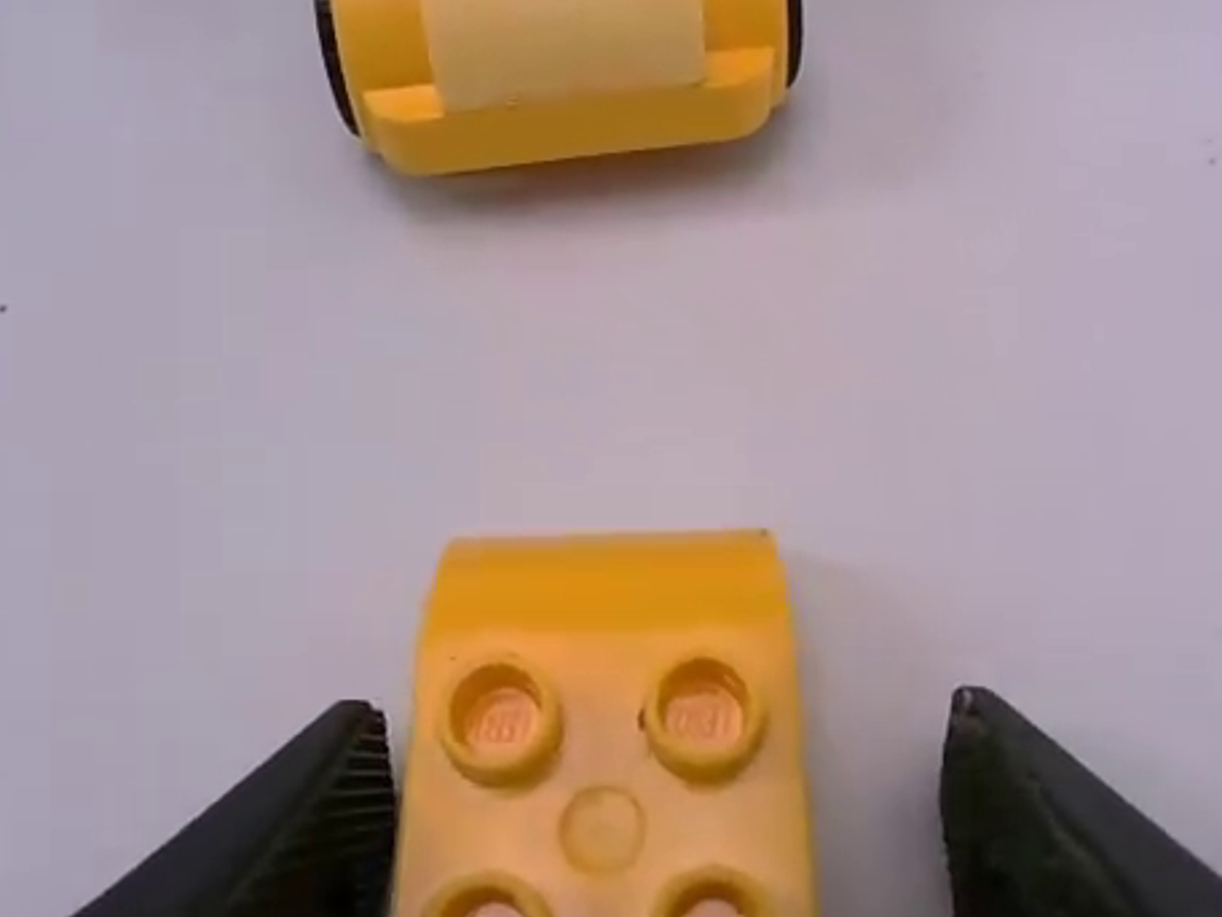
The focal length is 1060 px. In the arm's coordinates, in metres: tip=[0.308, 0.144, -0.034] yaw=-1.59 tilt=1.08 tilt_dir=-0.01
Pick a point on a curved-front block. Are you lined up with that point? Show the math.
Curved-front block: at (601, 789)
Where the gripper would land if it went straight down: (662, 754)
Offset right in the picture ≈ -0.005 m
Offset up in the picture ≈ -0.007 m
Picture right, in the arm's axes = (cos(yaw), sin(yaw)) = (cos(-1.59), sin(-1.59)) = (-0.019, -1.000)
Picture up, in the arm's axes = (-sin(yaw), cos(yaw)) = (1.000, -0.019)
Move = offset right × picture right + offset up × picture up = -0.005 × (-0.019, -1.000) + (-0.007) × (1.000, -0.019) = (-0.007, 0.005) m
Goal = tip + move = (0.308, 0.144) + (-0.007, 0.005) = (0.301, 0.149) m
Length of the move = √((-0.007)² + 0.005²) = 0.009 m
Lined up (within 0.02 m)? 0.009 < 0.02, so yes
